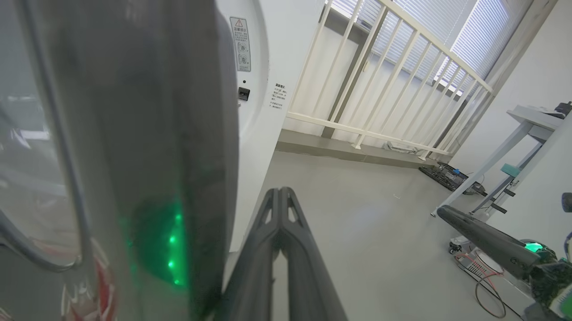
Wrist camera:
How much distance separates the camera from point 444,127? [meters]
I'd estimate 1.96 m.

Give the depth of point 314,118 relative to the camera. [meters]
Somewhere near 1.50 m.

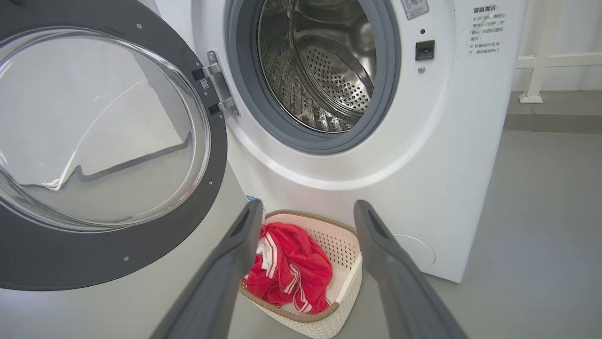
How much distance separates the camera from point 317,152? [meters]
I'd estimate 0.46 m.

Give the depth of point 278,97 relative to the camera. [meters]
Somewhere near 0.51 m.

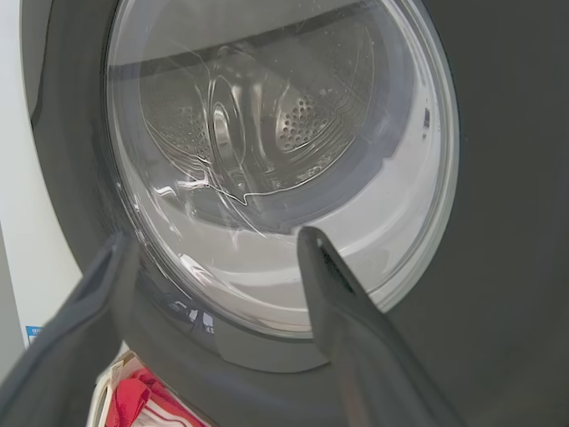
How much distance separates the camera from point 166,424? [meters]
I'd estimate 0.46 m.

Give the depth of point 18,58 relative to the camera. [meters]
Somewhere near 0.34 m.

